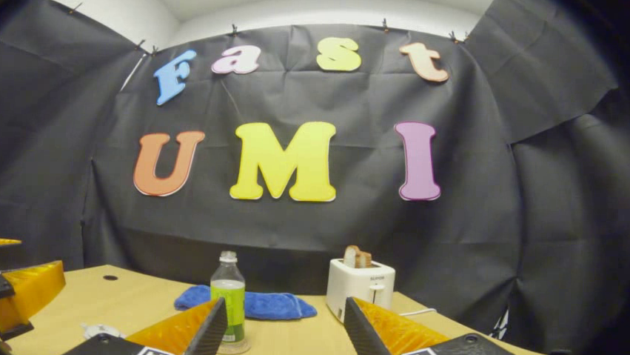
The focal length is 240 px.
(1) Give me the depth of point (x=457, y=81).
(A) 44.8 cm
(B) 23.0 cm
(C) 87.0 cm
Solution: C
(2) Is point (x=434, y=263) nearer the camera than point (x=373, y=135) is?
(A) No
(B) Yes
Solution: B
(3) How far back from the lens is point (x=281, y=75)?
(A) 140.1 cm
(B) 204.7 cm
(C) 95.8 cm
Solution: C
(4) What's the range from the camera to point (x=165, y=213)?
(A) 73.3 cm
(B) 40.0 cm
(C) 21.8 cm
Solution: A
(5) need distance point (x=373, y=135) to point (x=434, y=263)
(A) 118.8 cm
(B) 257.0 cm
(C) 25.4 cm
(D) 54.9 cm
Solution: D
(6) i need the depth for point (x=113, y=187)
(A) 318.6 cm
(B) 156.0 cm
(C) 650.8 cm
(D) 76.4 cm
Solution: D
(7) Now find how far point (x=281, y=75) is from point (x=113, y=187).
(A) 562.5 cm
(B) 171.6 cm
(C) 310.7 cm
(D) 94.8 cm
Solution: D
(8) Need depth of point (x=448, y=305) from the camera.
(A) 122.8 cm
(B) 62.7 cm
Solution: B
